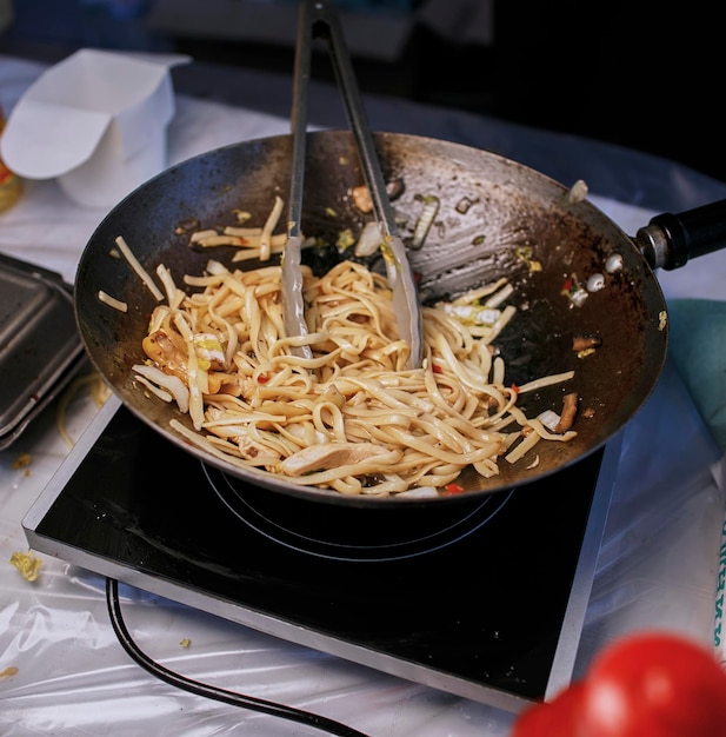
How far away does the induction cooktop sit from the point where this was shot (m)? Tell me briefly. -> The camera is separated from the induction cooktop by 0.596 m.
